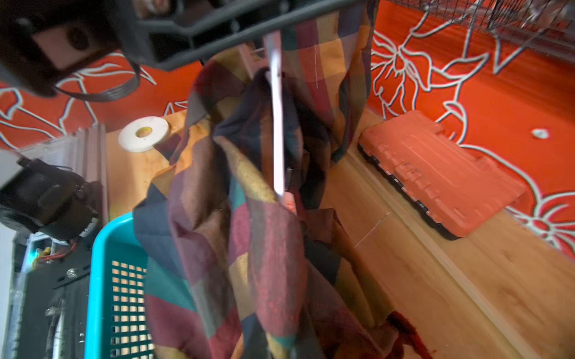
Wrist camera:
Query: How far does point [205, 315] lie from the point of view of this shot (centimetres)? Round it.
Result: approximately 14 cm
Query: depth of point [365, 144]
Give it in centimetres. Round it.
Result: approximately 47 cm
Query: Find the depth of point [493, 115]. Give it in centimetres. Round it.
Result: approximately 40 cm
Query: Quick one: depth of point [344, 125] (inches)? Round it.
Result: approximately 14 in
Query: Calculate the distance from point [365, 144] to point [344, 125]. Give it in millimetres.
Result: approximately 136 mm
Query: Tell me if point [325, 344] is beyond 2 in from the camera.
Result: yes
